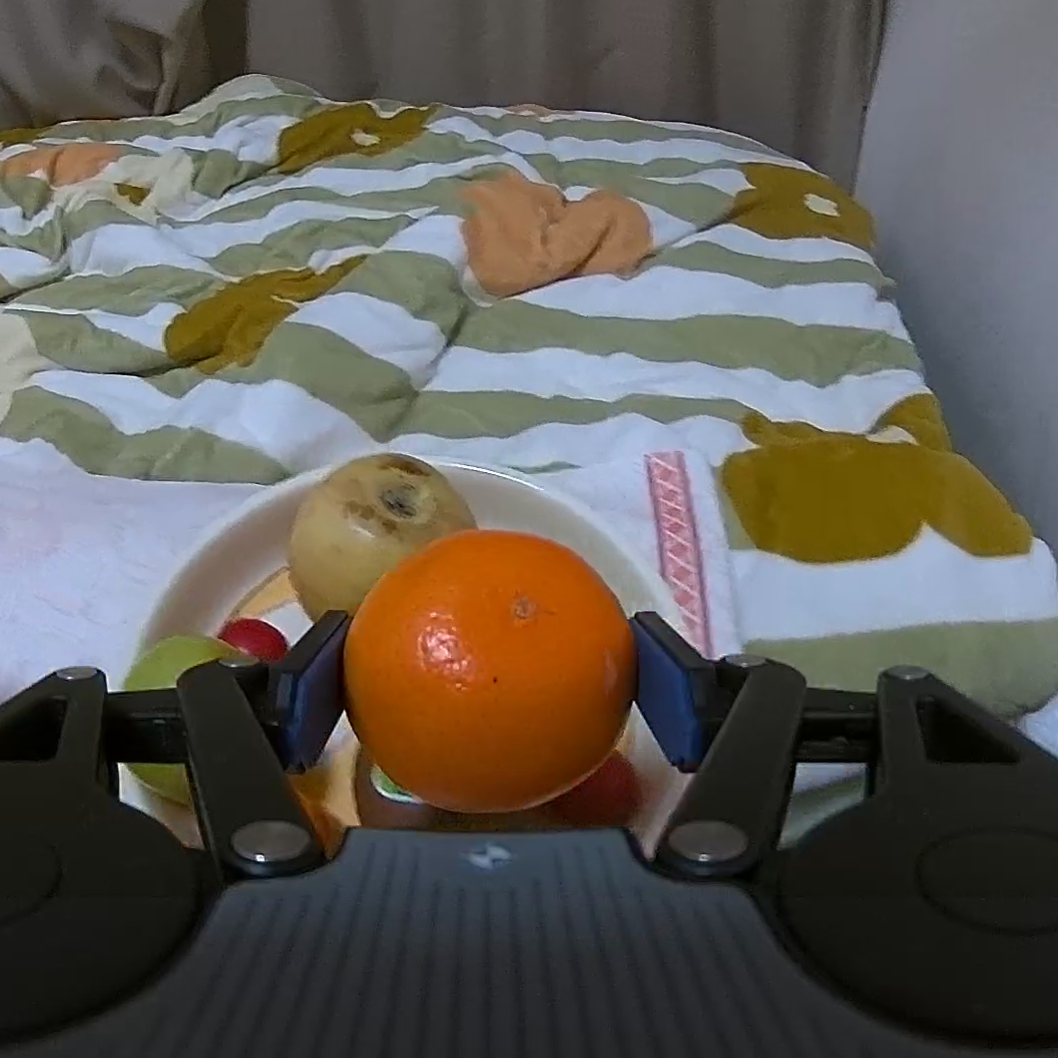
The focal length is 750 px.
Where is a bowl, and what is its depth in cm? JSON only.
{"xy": [235, 572], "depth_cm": 28.4}
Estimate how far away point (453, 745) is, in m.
0.112
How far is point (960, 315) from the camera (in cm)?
81.2
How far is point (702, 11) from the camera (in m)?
1.095
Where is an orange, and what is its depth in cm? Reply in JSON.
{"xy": [489, 657], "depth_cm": 11.5}
